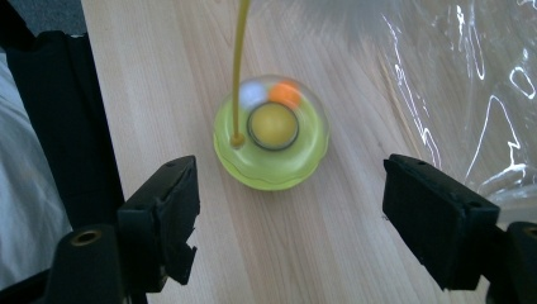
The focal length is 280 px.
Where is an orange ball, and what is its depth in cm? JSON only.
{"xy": [284, 93], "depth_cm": 20.0}
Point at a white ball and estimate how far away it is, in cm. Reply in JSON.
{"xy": [252, 91], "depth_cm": 20.0}
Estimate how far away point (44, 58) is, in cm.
29.7
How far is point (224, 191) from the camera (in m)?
0.240
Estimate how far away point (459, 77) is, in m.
0.280
